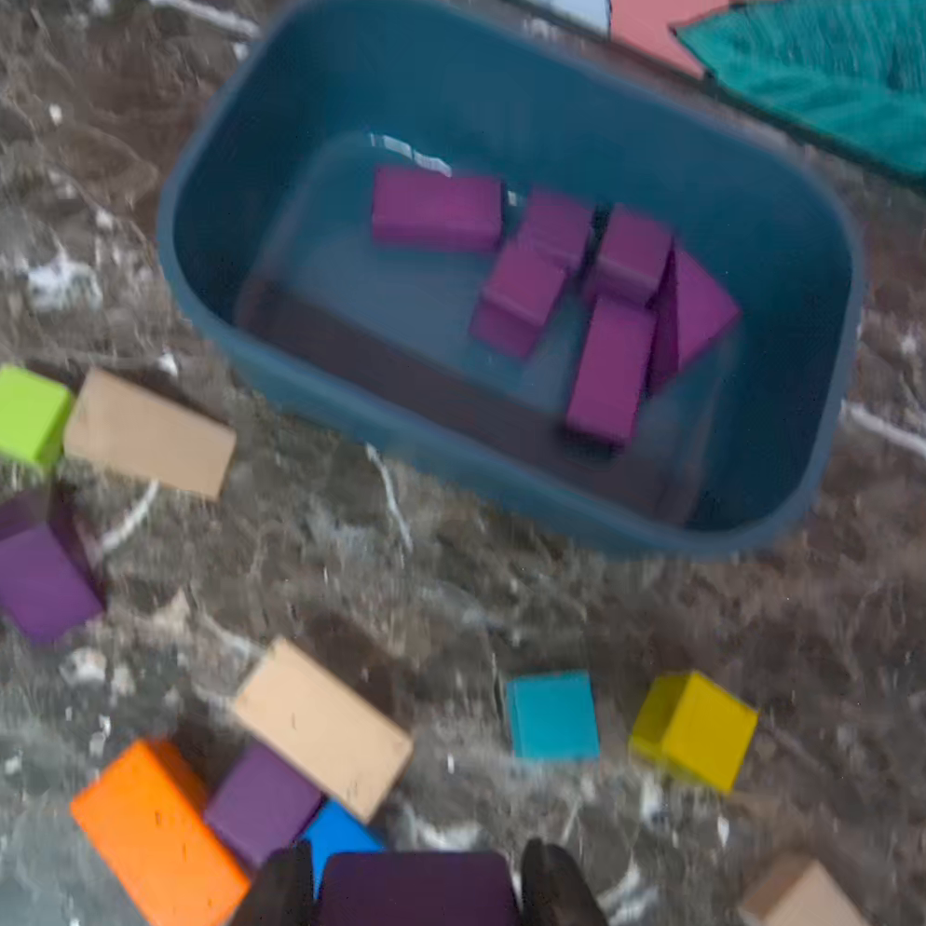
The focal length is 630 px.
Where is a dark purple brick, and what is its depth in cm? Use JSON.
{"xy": [27, 555], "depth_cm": 22.5}
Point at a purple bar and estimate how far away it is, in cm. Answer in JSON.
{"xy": [617, 346], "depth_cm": 27.3}
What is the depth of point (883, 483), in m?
0.290
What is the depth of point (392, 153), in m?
0.303
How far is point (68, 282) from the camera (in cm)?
28.0
